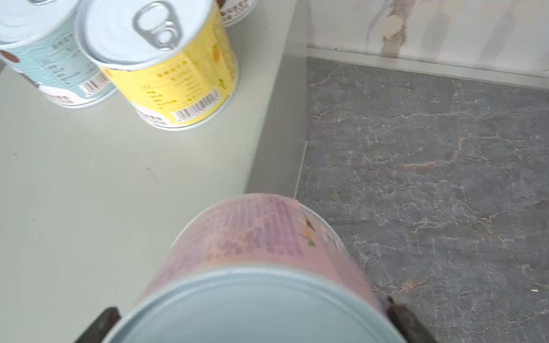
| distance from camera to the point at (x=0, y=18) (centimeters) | 17.5 |
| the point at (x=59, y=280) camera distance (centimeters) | 18.6 |
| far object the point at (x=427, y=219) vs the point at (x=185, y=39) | point at (x=427, y=219) |
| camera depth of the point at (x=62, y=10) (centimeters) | 17.4 |
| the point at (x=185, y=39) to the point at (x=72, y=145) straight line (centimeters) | 11.8 |
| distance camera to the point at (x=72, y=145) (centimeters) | 21.4 |
